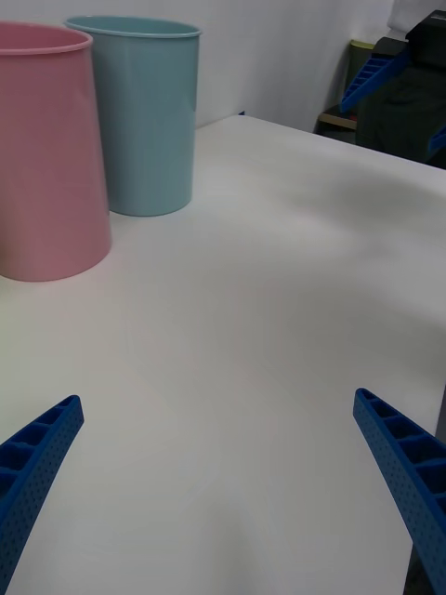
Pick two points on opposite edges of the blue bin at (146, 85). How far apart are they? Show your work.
True size ≈ 26.1 cm
Opposite edges: (122, 213), (133, 17)
Apparent size = √((133 − 122)² + (213 − 17)²) = 196 px
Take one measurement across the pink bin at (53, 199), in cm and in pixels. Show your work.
True size ≈ 25.9 cm
Opposite edges: (55, 27), (55, 278)
Apparent size = 278 − 27 = 251 px
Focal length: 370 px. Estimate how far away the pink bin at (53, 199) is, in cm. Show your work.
Distance from the camera = focal length × true size / apparent size = 370 × 25.9 / 251 = 38.2 cm
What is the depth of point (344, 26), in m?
1.271
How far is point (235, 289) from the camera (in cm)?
41.5
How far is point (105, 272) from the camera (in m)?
0.430
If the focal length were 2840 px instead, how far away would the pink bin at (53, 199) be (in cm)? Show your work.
Distance from the camera = focal length × true size / apparent size = 2840 × 25.9 / 251 = 293.1 cm
